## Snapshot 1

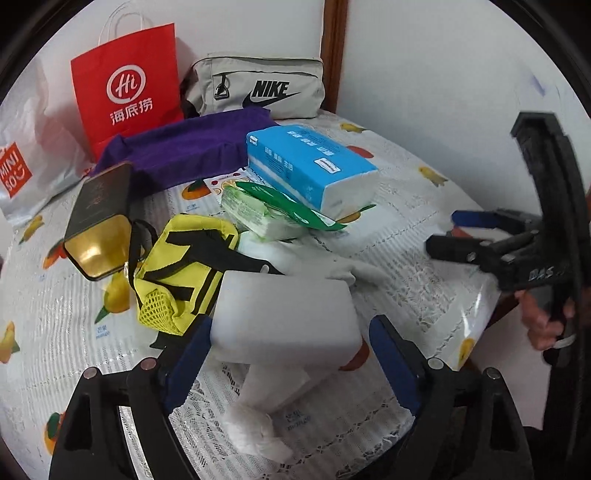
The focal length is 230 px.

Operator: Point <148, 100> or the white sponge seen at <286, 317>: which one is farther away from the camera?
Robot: Point <148, 100> is deeper.
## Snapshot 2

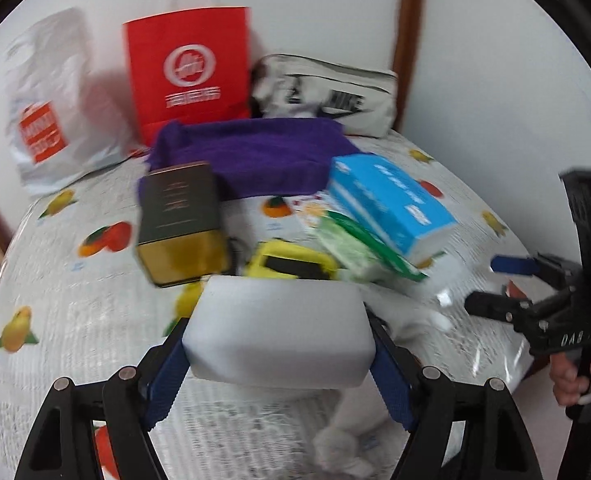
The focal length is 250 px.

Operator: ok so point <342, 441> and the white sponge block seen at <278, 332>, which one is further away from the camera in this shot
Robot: Point <342, 441>.
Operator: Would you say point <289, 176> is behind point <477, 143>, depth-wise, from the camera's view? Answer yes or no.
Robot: No.
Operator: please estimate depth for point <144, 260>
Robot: The camera is 18.5 cm from point <144, 260>.
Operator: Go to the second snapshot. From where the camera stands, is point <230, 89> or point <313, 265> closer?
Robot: That would be point <313, 265>.
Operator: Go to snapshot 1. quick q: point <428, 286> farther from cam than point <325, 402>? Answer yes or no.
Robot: Yes.
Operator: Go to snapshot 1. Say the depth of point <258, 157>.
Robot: About 26.8 cm.
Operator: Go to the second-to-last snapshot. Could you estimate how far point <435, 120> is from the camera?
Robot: Approximately 42.0 cm.
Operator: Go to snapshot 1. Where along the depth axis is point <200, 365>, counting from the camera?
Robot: Maybe 8.7 cm.
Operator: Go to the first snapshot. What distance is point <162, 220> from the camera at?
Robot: That's 23.2 cm.
